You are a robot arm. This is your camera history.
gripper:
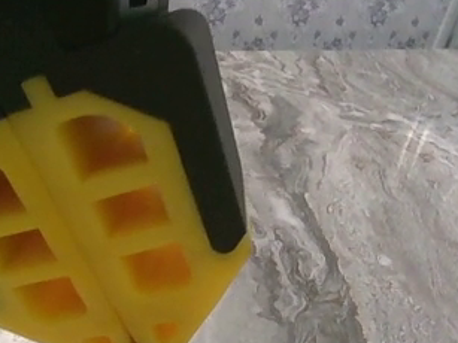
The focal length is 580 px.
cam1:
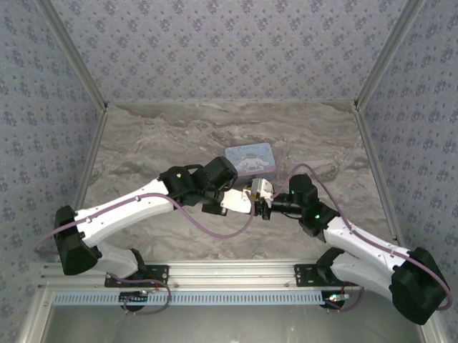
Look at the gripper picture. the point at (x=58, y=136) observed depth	8 cm.
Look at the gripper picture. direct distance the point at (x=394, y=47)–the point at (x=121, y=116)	85 cm.
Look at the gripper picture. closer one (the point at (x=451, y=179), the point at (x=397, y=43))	The point at (x=451, y=179).
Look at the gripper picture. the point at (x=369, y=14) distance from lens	83 cm.
